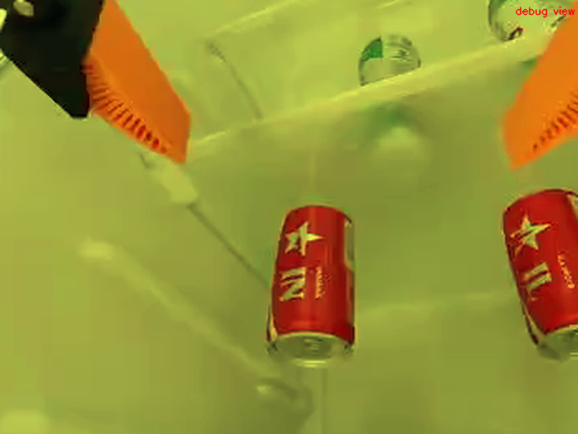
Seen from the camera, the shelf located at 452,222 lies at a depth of 31.7 centimeters.
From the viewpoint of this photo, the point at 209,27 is 39.9 centimeters away.
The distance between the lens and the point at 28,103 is 21.8 centimeters.
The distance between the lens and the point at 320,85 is 41.0 centimeters.
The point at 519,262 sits 24.6 centimeters from the camera.
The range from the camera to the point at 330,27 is 37.4 centimeters.
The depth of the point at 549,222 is 23.6 centimeters.
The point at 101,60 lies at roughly 13.0 centimeters from the camera.
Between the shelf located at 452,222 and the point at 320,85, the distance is 19.6 centimeters.
